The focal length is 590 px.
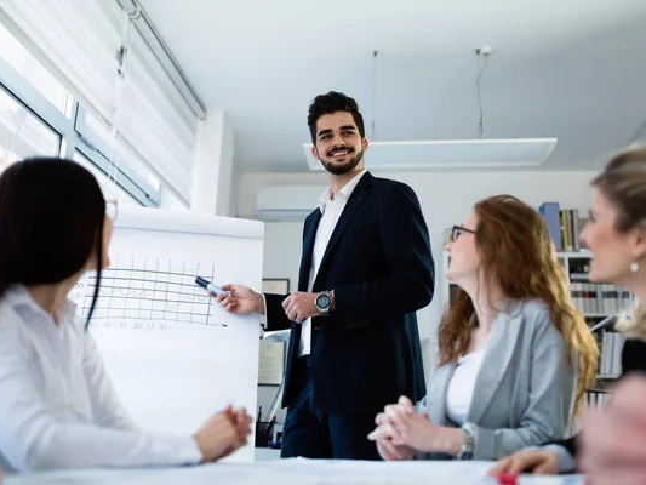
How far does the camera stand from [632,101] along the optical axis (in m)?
3.75

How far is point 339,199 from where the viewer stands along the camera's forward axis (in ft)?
6.10

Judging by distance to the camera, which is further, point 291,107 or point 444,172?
point 444,172

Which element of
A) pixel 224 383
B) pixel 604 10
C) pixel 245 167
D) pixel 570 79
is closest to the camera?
pixel 224 383

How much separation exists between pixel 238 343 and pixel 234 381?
0.35ft

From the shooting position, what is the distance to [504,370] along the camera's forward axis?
114cm

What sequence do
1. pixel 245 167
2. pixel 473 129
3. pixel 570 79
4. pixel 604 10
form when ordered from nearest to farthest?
pixel 604 10, pixel 570 79, pixel 473 129, pixel 245 167

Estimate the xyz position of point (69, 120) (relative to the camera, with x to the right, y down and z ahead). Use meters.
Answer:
(-1.13, -0.54, 2.67)

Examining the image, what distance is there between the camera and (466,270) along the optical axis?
4.37 ft

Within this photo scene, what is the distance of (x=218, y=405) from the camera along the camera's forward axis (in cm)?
159

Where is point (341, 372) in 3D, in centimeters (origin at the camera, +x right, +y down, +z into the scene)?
(5, 34, 154)

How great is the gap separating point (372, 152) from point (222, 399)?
197cm

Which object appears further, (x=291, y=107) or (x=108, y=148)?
(x=291, y=107)

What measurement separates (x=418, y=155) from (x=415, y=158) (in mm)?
42

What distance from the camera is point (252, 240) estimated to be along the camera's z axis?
192 cm

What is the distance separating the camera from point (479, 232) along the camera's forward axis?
133 centimetres

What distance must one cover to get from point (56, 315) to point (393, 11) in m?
2.40

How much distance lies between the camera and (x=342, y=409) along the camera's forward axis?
59.8 inches

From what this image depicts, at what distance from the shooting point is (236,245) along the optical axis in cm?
189

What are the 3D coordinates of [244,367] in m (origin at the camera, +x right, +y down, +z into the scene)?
(-0.22, 0.35, 1.67)

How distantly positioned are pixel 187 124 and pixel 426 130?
1648 mm

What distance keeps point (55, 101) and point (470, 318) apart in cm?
206

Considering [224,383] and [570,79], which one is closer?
[224,383]
